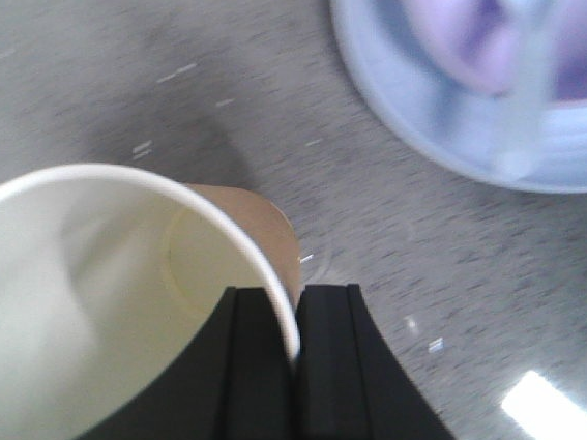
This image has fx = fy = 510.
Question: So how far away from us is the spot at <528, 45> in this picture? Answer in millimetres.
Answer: 229

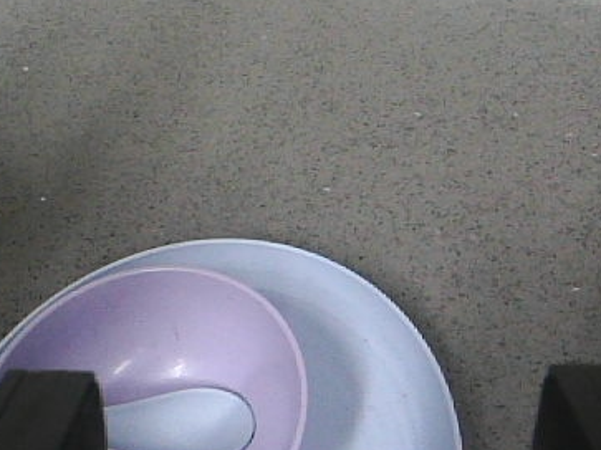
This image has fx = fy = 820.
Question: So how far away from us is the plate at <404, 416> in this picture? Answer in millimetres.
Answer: 366

